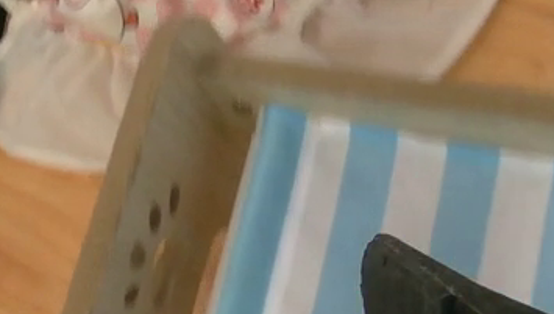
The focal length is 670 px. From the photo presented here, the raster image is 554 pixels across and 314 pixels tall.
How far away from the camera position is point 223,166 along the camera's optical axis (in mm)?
315

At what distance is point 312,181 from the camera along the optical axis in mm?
289

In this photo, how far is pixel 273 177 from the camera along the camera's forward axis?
28.8 cm

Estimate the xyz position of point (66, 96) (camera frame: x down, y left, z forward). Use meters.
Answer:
(-0.040, 0.139, 0.426)

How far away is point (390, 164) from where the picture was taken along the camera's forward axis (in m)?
0.286

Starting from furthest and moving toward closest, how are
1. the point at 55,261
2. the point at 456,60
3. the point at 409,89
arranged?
the point at 55,261, the point at 456,60, the point at 409,89

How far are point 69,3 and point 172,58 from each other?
14.3cm

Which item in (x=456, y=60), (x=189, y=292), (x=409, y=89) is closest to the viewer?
(x=409, y=89)

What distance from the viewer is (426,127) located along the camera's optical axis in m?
0.277

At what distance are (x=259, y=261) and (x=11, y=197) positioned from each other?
0.753ft

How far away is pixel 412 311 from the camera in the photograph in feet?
0.374

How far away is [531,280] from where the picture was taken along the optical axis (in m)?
0.268

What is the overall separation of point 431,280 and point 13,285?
366mm

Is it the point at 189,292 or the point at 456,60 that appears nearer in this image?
the point at 189,292

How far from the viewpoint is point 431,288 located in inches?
4.27

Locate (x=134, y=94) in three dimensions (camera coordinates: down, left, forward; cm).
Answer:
(-2.5, 5.7, 26.2)

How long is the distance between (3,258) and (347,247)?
25.3cm

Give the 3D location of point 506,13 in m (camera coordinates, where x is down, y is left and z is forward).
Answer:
(-0.080, -0.125, 0.391)

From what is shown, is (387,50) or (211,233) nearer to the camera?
(211,233)

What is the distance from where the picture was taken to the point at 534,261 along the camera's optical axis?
0.269 metres

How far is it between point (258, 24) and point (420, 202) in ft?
0.547

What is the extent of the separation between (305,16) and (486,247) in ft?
0.599

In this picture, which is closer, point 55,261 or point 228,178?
point 228,178
